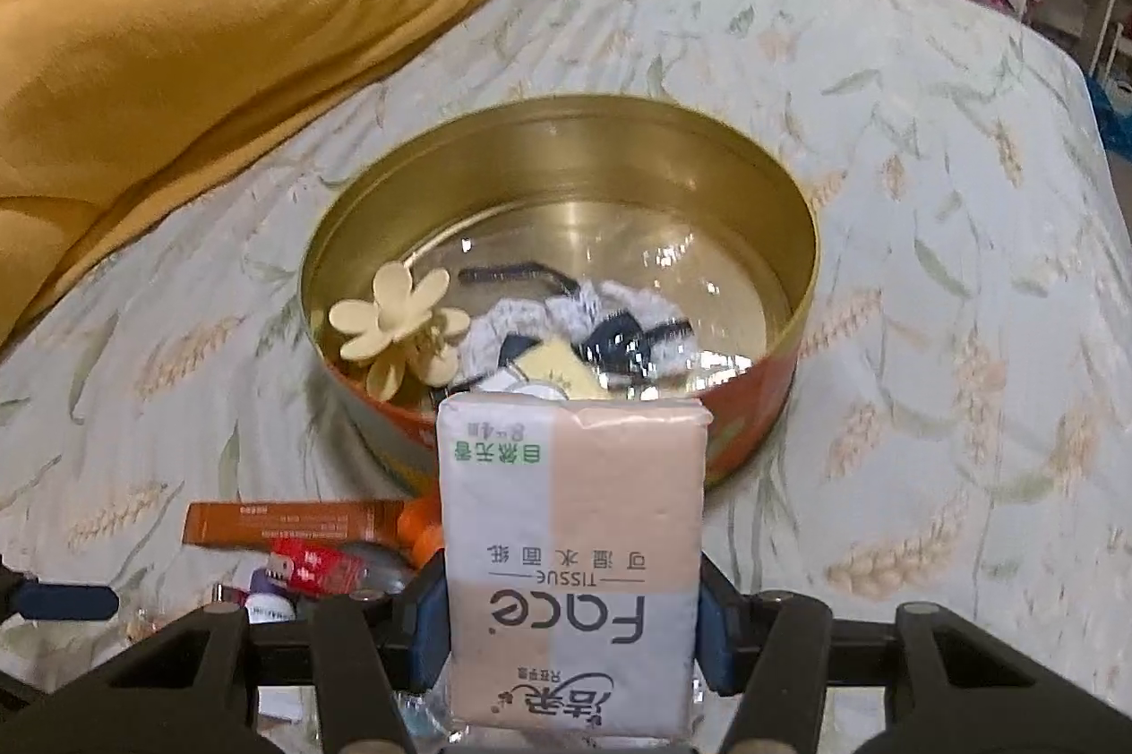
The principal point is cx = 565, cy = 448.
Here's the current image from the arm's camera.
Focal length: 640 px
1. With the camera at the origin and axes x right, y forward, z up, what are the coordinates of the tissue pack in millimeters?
[4, 109, -31]
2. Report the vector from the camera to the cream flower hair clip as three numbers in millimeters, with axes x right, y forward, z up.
[-85, 331, 25]
